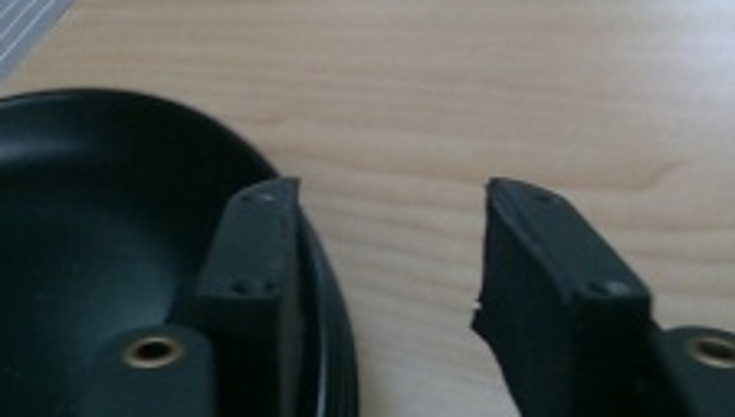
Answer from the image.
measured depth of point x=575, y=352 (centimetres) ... 7.8
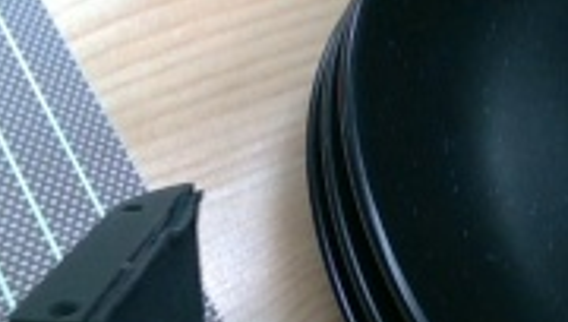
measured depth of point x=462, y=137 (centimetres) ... 16.6
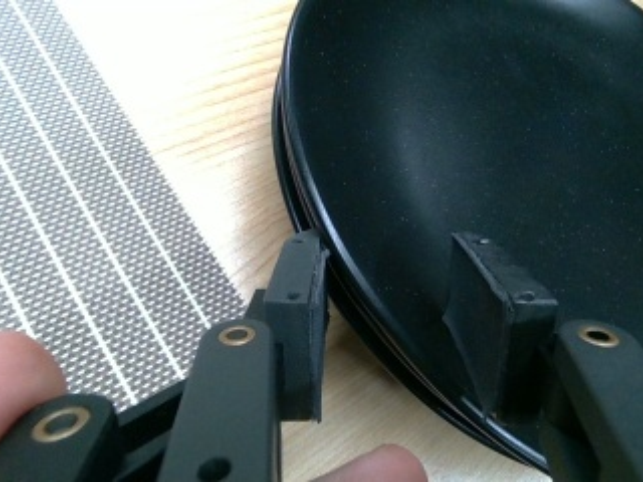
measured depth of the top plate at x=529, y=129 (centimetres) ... 18.0
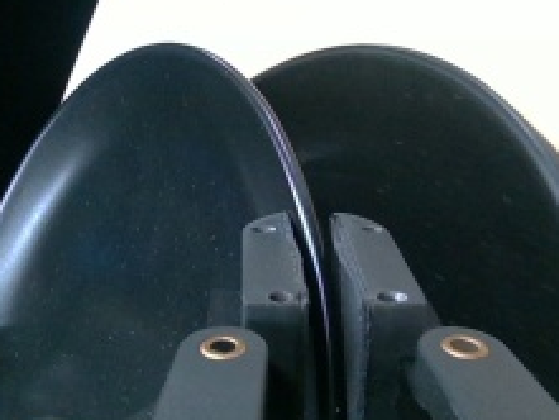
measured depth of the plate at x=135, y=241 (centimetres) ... 18.7
